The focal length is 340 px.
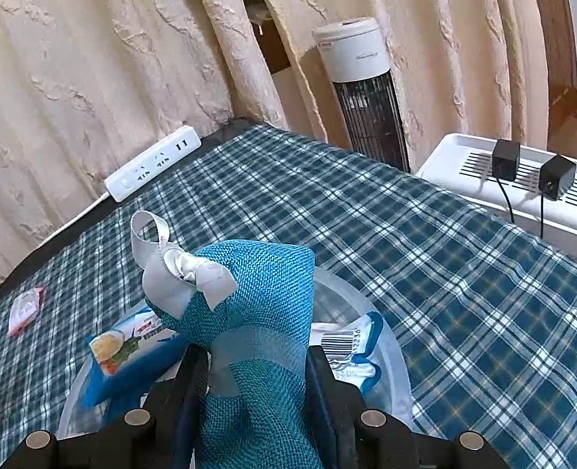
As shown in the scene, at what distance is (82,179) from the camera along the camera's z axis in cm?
52.3

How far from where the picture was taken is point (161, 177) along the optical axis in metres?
0.538

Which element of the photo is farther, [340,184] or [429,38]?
[429,38]

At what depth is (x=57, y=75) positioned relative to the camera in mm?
415

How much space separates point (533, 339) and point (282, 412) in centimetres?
15.9

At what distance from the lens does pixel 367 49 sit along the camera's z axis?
0.499 m

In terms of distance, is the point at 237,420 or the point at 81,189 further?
the point at 81,189

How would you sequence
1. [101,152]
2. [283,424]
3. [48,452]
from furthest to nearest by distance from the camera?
1. [101,152]
2. [283,424]
3. [48,452]

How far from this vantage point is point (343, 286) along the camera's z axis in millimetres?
194

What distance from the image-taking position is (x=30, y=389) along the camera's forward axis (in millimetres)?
250

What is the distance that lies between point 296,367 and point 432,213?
205 millimetres

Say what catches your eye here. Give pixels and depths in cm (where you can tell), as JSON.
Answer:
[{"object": "crowded clear plastic bowl", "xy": [387, 338]}, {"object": "teal woven pouch", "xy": [252, 371], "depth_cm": 9.0}]

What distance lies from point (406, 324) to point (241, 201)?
234mm

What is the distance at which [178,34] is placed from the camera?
494 millimetres

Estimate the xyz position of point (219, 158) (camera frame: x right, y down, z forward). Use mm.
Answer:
(-105, -119, 505)

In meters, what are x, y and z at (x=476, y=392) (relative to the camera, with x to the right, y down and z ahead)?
(0.102, 0.079, 0.144)

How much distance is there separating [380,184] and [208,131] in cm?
41.0

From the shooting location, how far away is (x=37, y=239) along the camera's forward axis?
20.27 inches
